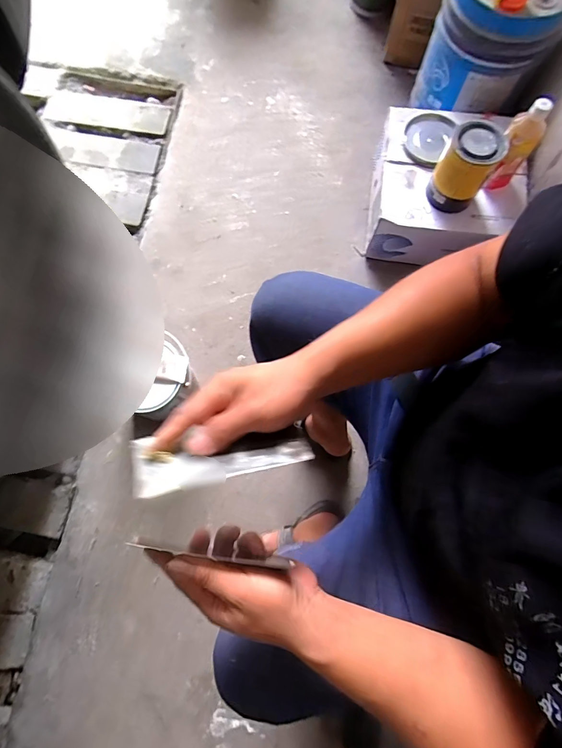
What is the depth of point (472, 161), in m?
0.750
